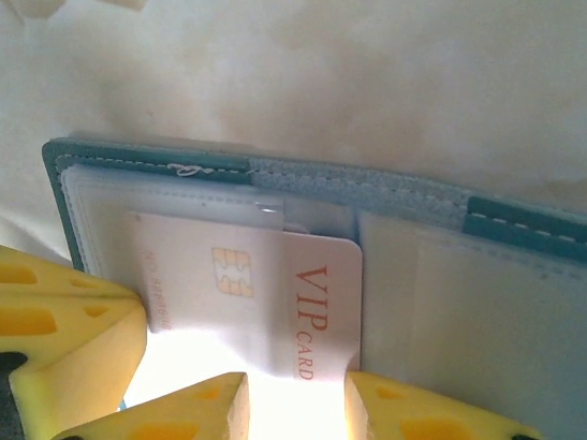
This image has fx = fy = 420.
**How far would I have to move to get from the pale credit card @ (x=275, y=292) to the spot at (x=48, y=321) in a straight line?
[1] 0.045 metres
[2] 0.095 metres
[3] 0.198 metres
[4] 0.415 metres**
[1] 0.045 metres

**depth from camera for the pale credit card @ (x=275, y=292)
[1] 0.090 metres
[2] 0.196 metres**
[1] 0.090 metres

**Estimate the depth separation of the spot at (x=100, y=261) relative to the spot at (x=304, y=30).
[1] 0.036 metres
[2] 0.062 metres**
[1] 0.036 metres

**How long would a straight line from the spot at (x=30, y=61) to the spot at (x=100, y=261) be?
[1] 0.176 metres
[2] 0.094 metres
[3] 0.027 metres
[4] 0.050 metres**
[4] 0.050 metres

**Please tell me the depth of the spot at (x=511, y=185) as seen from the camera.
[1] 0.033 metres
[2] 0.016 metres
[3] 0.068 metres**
[3] 0.068 metres

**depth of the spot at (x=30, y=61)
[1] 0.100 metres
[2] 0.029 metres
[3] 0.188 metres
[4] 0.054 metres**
[1] 0.100 metres

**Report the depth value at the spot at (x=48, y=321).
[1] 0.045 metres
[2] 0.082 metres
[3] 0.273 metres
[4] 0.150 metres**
[2] 0.082 metres

